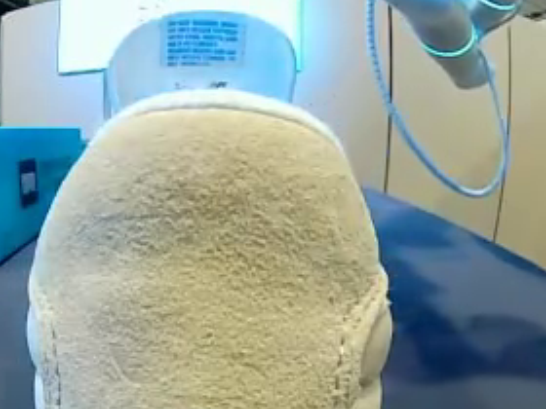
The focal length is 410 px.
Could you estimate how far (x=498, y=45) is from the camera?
7.139 feet

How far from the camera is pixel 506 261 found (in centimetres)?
46.8

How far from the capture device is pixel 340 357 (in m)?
0.07

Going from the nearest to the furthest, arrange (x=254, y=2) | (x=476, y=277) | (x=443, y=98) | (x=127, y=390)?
(x=127, y=390) < (x=476, y=277) < (x=254, y=2) < (x=443, y=98)

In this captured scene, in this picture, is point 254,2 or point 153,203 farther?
point 254,2

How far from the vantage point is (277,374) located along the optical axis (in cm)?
6.4

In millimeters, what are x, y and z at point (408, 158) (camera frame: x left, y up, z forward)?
(-764, 289, 2260)

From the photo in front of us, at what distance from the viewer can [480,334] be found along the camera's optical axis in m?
0.26

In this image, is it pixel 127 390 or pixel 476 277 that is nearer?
pixel 127 390

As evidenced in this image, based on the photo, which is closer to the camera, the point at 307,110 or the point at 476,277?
the point at 476,277

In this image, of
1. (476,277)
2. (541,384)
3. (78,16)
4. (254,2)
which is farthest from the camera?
(254,2)

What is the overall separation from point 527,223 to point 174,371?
2804 millimetres

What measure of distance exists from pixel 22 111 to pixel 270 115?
9.170 ft

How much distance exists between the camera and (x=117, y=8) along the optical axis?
5.097 ft

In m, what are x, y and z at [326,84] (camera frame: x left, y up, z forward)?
(-0.301, 0.667, 2.197)

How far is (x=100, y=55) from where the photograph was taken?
1.57 m

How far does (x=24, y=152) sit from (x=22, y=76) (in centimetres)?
239.2

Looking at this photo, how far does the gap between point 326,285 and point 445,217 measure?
246.1 centimetres

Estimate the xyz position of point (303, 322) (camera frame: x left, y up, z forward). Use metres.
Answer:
(-0.005, -0.020, 0.068)

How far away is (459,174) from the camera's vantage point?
2.28 m

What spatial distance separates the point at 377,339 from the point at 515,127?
2688 millimetres

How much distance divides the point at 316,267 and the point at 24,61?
9.384ft

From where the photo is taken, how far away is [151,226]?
0.07 m
